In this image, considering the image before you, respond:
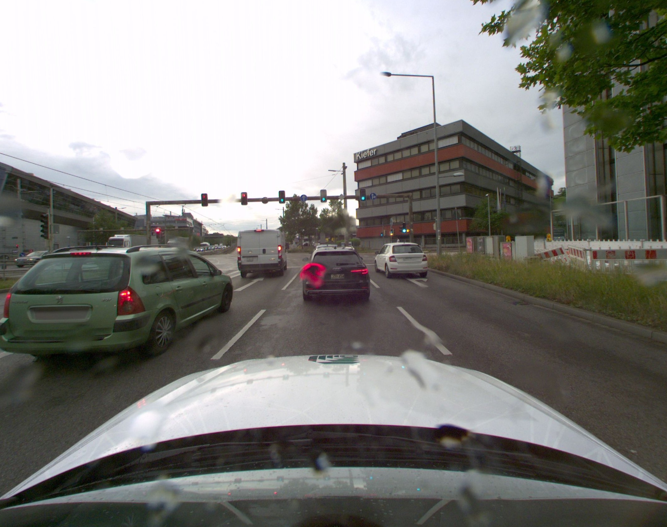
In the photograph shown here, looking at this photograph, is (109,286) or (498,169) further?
(498,169)

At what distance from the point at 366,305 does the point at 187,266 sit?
4090 mm

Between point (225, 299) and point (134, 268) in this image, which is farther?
point (225, 299)

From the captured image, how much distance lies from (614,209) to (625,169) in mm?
3396

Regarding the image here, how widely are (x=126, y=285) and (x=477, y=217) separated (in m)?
48.7

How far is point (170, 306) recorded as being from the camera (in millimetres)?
4391

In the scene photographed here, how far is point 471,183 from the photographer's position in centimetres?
4984

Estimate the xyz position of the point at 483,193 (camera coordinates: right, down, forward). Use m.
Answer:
(27.11, -12.66, 54.86)

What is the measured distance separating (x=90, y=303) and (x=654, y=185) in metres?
26.6

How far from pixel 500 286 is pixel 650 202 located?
17085 mm

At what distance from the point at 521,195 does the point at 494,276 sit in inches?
2746

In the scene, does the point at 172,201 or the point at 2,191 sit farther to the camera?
the point at 2,191

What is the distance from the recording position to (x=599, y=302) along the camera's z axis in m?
6.12

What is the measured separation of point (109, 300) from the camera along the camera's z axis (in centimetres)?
360

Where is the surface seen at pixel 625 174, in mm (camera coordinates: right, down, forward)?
(18385, -5550, 19054)

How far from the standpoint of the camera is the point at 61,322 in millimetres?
3538

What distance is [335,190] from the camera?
24.9m

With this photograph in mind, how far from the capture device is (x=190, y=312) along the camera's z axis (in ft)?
16.8

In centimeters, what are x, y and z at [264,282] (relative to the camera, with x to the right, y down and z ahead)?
(-273, 72, 1190)

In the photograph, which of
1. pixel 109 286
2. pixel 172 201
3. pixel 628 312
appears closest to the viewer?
pixel 109 286

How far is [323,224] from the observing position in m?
48.4

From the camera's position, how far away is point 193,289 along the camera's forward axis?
5.20 meters

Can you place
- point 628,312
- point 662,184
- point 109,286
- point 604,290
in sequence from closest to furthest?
point 109,286
point 628,312
point 604,290
point 662,184
